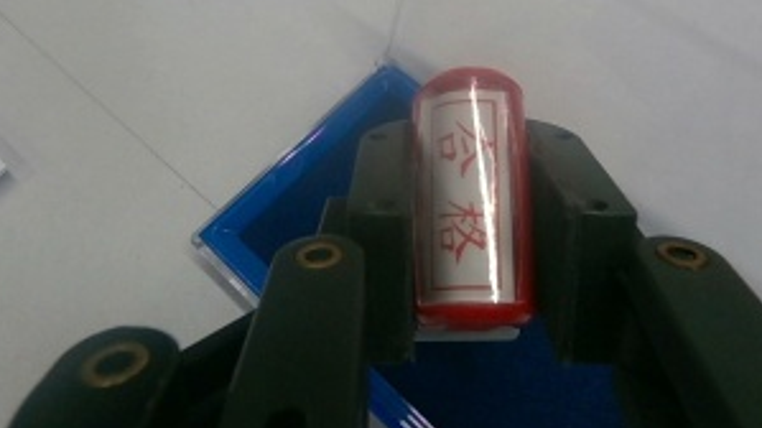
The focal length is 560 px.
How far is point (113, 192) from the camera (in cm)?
18.5
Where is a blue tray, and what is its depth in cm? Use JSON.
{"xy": [488, 391], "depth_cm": 14.1}
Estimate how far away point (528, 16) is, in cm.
21.9
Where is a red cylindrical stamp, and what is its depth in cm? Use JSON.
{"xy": [472, 207], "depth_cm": 9.1}
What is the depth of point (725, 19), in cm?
21.8
